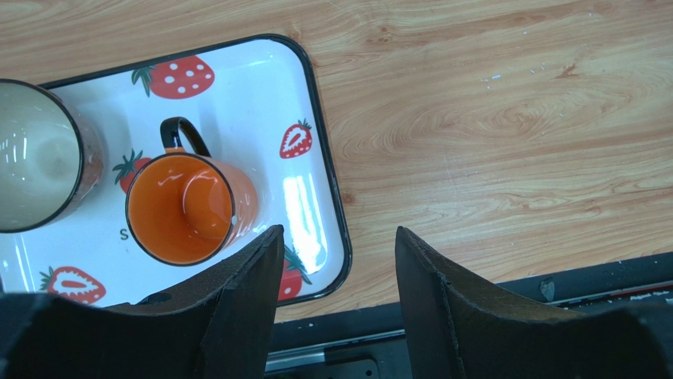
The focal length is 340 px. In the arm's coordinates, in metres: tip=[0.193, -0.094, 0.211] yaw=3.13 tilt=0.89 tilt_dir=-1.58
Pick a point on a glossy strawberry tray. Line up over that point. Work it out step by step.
Glossy strawberry tray: pixel (237, 85)
Spot straight below the gripper: (342, 213)
Offset right in the picture: about -0.109 m
Offset up in the picture: about 0.130 m
Picture right, in the arm's axes = (cos(yaw), sin(yaw)) = (cos(3.13), sin(3.13)) = (-1.000, 0.012)
Picture up, in the arm's axes = (-sin(yaw), cos(yaw)) = (-0.012, -1.000)
Move = offset right * picture right + offset up * picture up = -0.109 * (-1.000, 0.012) + 0.130 * (-0.012, -1.000) = (0.107, -0.131) m
Goal = tip + move = (0.193, -0.094) + (0.107, -0.131) = (0.300, -0.225) m
Length of the move = sqrt(0.107^2 + (-0.131)^2) = 0.169 m
Lined up before moving (within 0.02 m)? 0.169 >= 0.02, so no
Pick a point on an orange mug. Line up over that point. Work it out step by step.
Orange mug: pixel (192, 193)
Spot straight below the gripper: (342, 213)
Offset right in the picture: about -0.151 m
Offset up in the picture: about 0.018 m
Picture right, in the arm's axes = (cos(yaw), sin(yaw)) = (cos(3.13), sin(3.13)) = (-1.000, 0.012)
Picture up, in the arm's axes = (-sin(yaw), cos(yaw)) = (-0.012, -1.000)
Move = offset right * picture right + offset up * picture up = -0.151 * (-1.000, 0.012) + 0.018 * (-0.012, -1.000) = (0.151, -0.020) m
Goal = tip + move = (0.193, -0.094) + (0.151, -0.020) = (0.344, -0.114) m
Length of the move = sqrt(0.151^2 + (-0.020)^2) = 0.152 m
Lined up before moving (within 0.02 m)? 0.152 >= 0.02, so no
